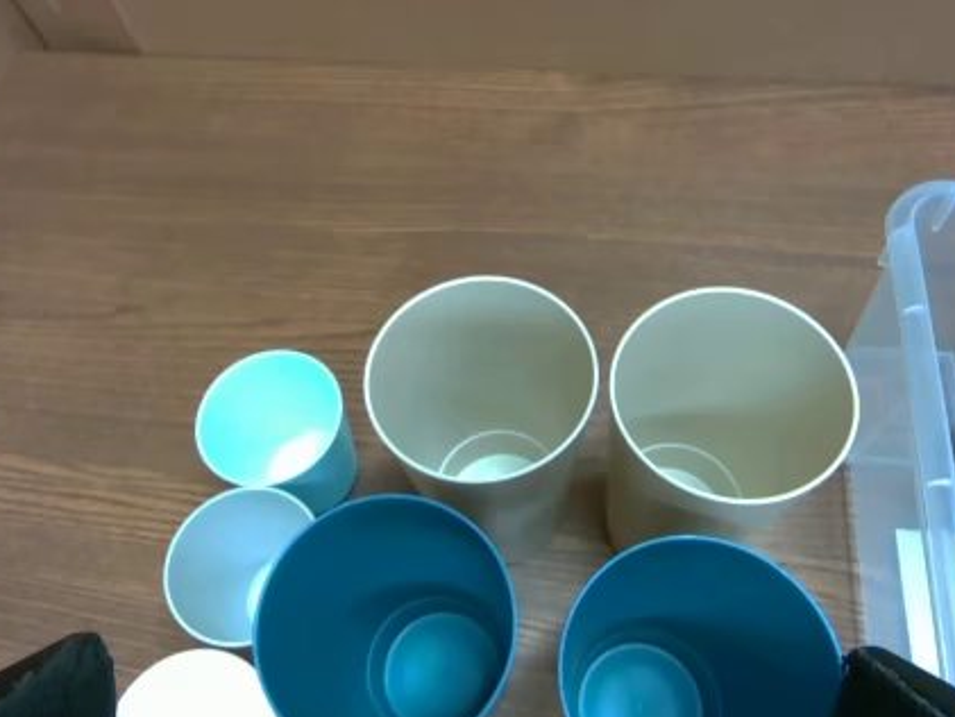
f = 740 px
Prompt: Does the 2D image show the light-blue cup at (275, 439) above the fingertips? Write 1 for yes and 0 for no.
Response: 1

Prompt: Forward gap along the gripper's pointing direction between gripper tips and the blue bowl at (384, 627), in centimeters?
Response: roughly 21 centimeters

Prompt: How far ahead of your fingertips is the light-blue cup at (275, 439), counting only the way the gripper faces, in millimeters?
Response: roughly 306 millimeters

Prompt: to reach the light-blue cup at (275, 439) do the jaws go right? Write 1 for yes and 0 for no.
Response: 0

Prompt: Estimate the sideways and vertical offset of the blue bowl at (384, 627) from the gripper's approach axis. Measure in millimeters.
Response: 49 millimeters left / 187 millimeters down

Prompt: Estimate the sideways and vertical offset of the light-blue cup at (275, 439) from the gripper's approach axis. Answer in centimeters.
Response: 12 centimeters left / 13 centimeters down

